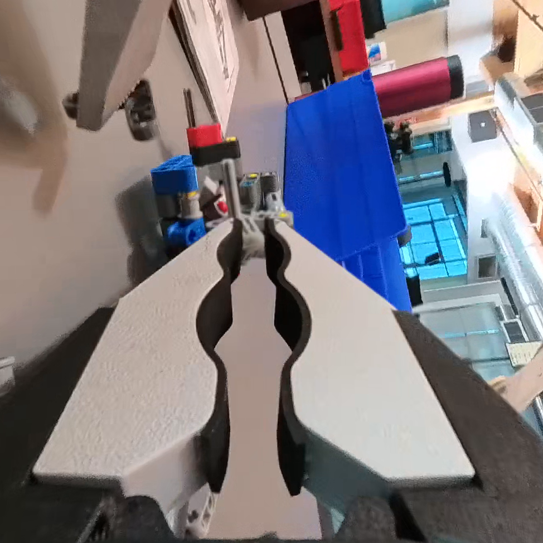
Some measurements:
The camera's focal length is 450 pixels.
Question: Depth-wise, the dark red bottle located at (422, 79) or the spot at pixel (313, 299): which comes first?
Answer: Pretty sure it's the spot at pixel (313, 299).

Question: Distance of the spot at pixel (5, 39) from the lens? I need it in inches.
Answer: Estimated at 4.4 in.

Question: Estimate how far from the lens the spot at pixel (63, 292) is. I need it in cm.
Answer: Around 11.7 cm.

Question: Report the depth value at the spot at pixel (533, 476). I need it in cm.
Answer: Close to 6.6 cm.

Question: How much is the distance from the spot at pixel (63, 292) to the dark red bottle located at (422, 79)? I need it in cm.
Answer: roughly 59.2 cm

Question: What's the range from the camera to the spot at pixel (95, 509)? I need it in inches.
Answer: Estimated at 2.3 in.

